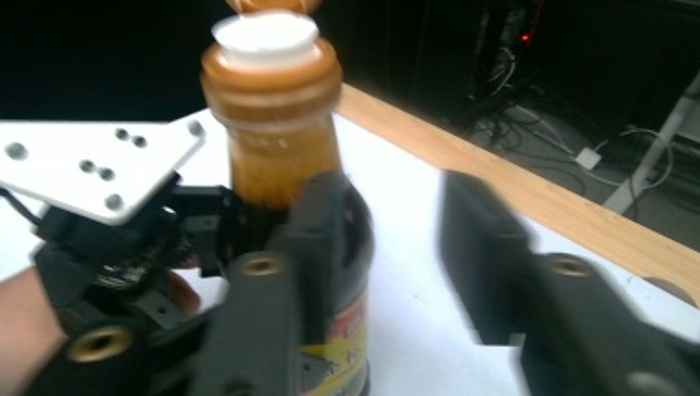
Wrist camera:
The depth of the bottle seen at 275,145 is 12 centimetres.
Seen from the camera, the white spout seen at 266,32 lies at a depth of 11 centimetres.
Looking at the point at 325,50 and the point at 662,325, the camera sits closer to the point at 325,50.
